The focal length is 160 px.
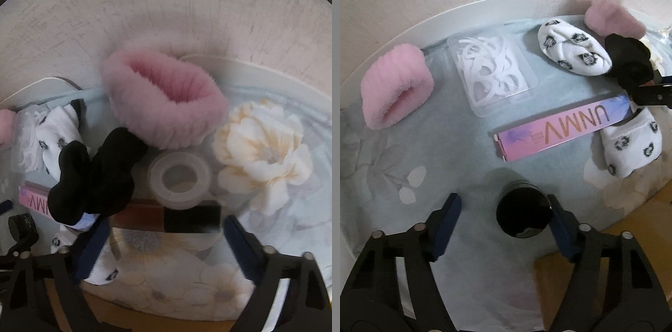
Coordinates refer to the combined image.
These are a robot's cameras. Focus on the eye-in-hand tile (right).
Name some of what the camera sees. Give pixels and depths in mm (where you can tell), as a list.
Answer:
- pink fluffy wristband (396, 86)
- round white table (383, 38)
- pink UNMV box (561, 128): 107 mm
- black round jar (524, 217): 97 mm
- cardboard box (656, 230)

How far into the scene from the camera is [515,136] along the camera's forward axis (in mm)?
103

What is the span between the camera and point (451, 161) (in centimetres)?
10.4

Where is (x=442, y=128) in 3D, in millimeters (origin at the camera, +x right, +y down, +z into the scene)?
(-46, -27, 104)

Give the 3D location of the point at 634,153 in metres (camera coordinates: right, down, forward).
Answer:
(0.112, -0.011, 0.102)

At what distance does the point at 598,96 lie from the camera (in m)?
0.117

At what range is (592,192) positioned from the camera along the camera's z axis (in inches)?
4.57

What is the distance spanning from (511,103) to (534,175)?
0.182 ft

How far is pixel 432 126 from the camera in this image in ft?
0.338

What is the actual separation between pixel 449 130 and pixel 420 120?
0.026 m

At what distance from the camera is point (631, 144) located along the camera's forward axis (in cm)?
10.1

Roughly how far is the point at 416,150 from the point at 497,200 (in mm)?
71

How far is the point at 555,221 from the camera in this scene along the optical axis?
9.0 centimetres

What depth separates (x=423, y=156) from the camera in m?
0.102

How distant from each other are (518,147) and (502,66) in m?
0.066
